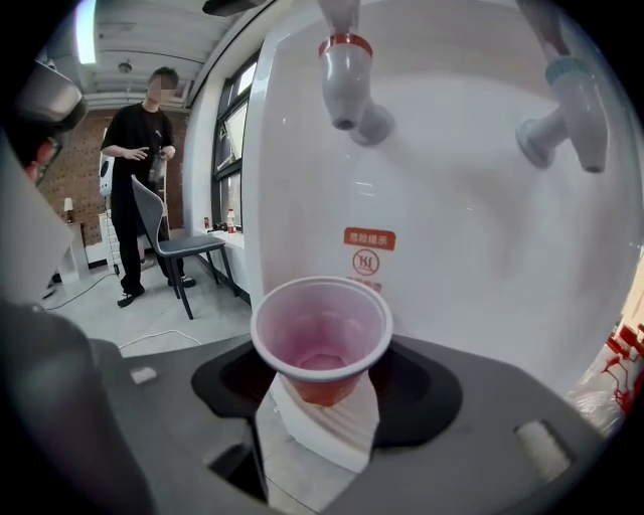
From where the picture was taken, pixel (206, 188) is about 1581mm away.
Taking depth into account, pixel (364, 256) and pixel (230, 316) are 974mm apart.
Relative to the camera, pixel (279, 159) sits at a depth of 96mm.
